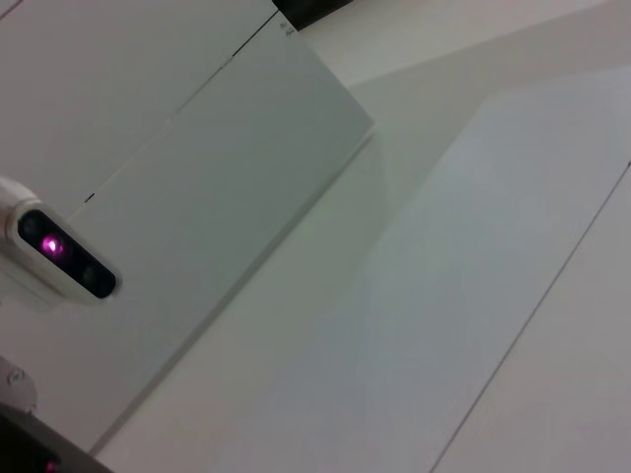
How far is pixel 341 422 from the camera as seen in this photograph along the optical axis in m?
0.732

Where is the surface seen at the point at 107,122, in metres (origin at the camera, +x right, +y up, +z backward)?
(-0.375, 0.204, -1.055)

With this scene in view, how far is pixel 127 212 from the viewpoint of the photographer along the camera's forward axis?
107.4 cm

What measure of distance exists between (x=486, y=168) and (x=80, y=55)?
706 millimetres

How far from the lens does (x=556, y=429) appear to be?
21.92 inches

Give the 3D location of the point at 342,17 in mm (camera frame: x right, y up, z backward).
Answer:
(76, 812, -2201)

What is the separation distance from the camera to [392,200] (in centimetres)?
102.6

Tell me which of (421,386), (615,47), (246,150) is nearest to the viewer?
(421,386)

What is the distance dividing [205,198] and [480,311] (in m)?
0.610

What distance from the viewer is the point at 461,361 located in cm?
68.2

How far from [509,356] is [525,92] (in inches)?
20.74

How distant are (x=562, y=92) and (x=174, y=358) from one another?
2.654 ft

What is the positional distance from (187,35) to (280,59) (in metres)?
0.187

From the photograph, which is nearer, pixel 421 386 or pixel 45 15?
pixel 421 386

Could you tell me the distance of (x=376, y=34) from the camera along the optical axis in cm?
179.0

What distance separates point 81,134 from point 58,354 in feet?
1.246

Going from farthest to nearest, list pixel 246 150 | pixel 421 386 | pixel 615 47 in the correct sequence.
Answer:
pixel 246 150 > pixel 615 47 > pixel 421 386

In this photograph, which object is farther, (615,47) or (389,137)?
(389,137)

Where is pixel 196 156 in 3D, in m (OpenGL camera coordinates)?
(-0.236, 0.155, -1.126)

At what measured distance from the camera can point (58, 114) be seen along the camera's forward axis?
3.345ft

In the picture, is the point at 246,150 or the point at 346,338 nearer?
the point at 346,338

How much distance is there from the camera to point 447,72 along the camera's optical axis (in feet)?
4.145

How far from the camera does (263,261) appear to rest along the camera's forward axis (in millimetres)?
1183
